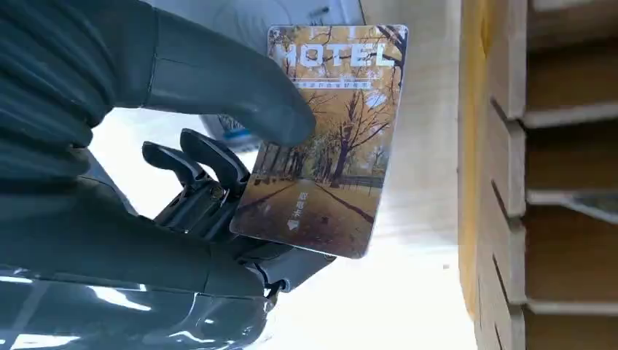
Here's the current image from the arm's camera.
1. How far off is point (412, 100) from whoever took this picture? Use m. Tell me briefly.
Approximately 0.162 metres.
